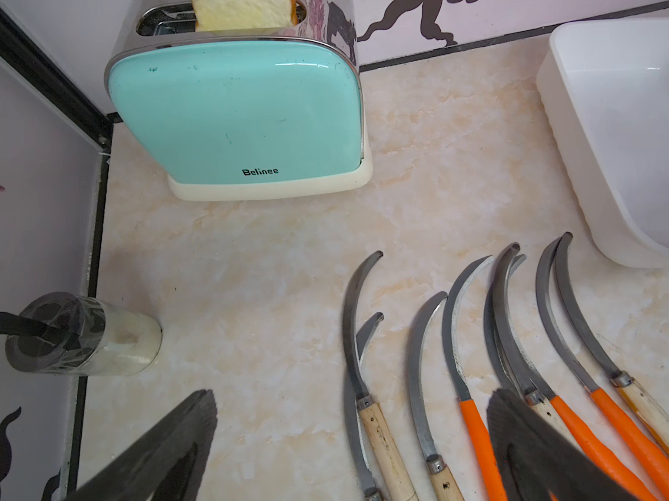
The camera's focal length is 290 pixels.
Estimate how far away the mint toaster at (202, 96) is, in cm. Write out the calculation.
Actual size ≈ 23.1 cm
Edge pixels: (111, 99), (361, 92)
Size in the image = √((361 − 111)² + (99 − 92)²) = 250 px
Depth = focal length × actual size / size in the image = 290 × 23.1 / 250 = 26.8 cm
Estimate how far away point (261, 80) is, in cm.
25.6
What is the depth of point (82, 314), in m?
0.24
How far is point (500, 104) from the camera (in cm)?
46.9
